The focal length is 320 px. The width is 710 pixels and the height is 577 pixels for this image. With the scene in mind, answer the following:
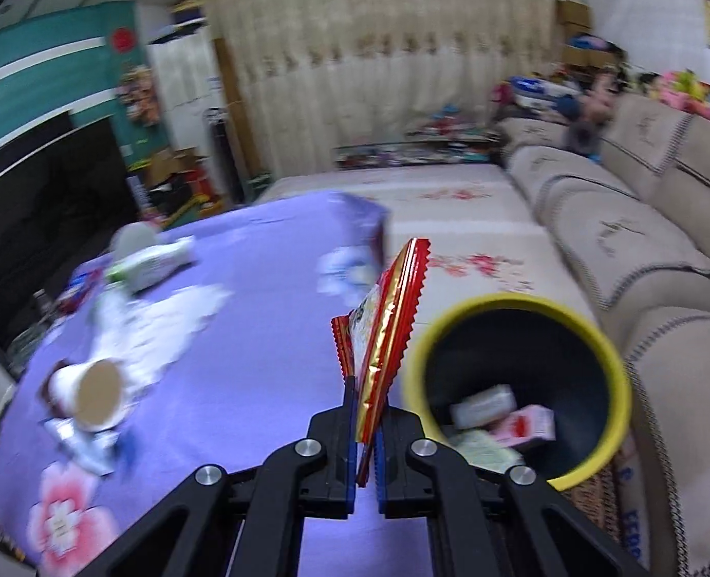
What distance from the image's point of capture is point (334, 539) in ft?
0.475

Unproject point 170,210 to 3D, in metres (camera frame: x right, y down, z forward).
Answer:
(-1.269, -0.556, 1.874)

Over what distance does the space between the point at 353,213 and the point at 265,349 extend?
261 mm

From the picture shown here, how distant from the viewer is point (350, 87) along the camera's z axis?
234.1 centimetres

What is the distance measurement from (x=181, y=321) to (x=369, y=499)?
0.284 metres

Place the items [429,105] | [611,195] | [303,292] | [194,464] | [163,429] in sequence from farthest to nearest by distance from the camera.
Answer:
[429,105] > [611,195] > [303,292] > [163,429] > [194,464]

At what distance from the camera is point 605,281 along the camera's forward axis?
0.732m

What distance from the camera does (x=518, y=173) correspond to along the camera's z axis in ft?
5.078

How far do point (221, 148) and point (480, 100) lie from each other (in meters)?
2.150

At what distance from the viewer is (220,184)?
238.1cm

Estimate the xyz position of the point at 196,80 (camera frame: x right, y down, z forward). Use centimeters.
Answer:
(-128.6, -170.6, 192.1)

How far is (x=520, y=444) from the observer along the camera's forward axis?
339 millimetres

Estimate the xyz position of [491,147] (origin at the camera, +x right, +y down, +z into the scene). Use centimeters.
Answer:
(103.9, -110.4, 211.1)

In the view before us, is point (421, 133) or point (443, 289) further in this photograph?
point (421, 133)

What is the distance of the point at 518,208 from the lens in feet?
4.949

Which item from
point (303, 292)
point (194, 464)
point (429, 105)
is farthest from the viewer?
point (429, 105)

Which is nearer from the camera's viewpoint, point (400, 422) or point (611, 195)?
point (400, 422)

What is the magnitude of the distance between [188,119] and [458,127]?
7.236ft

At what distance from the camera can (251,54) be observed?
212.6 centimetres

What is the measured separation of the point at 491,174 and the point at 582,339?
198.5 cm

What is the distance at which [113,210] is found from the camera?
5.193ft

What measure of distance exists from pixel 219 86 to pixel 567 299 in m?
2.772

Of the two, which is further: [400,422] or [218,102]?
[218,102]
